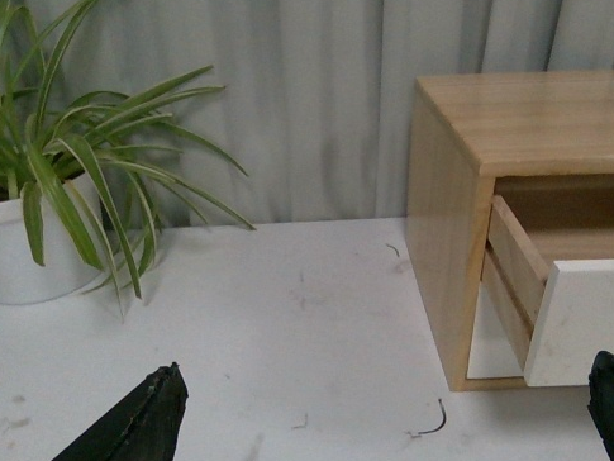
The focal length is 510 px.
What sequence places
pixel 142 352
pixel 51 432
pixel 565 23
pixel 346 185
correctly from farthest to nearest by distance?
pixel 346 185 → pixel 565 23 → pixel 142 352 → pixel 51 432

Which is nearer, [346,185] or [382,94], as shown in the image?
[382,94]

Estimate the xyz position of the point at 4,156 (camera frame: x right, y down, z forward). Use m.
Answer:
(-0.302, -0.074, 0.517)

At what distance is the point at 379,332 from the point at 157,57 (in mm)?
392

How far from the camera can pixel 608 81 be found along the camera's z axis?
48.2cm

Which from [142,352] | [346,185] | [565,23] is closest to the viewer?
[142,352]

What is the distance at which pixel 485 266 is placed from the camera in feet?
1.149

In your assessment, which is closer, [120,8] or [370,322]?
[370,322]

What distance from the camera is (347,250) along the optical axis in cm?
62.8

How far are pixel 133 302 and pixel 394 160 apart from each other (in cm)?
35.3

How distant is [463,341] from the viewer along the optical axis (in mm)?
388

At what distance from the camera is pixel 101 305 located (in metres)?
0.551

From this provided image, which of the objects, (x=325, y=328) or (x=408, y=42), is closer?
(x=325, y=328)

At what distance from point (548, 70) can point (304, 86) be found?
0.280m

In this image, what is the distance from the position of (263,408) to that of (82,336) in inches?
8.41

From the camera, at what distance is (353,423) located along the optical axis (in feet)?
1.304

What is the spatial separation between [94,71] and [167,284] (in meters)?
0.258

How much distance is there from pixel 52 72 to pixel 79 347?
296 millimetres

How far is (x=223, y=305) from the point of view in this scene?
0.542 m

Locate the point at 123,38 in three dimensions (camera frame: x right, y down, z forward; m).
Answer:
(-0.204, -0.214, 0.578)

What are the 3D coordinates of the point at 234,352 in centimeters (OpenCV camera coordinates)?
(-6.8, 11.6, 47.9)

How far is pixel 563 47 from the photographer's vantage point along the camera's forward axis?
0.552 meters

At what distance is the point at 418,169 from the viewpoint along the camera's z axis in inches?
21.20
